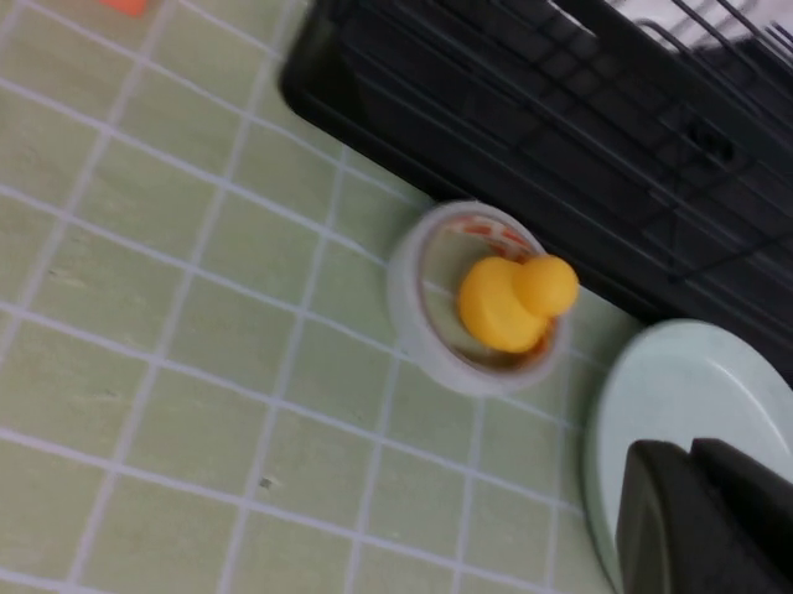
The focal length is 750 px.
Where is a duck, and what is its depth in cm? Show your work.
Position in the image: (511, 300)
Edge pixels: (474, 337), (551, 255)
Size in pixels = sqrt((551 - 474)^2 + (337 - 255)^2) = 112 px
Physical size ≈ 5.4 cm
Distance = focal length * physical size / size in pixels = 750 * 5.4 / 112 = 36.2 cm
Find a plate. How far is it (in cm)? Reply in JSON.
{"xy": [687, 383], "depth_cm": 44.3}
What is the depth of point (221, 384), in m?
0.29
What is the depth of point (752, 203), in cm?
52.2
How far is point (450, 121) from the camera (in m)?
0.37
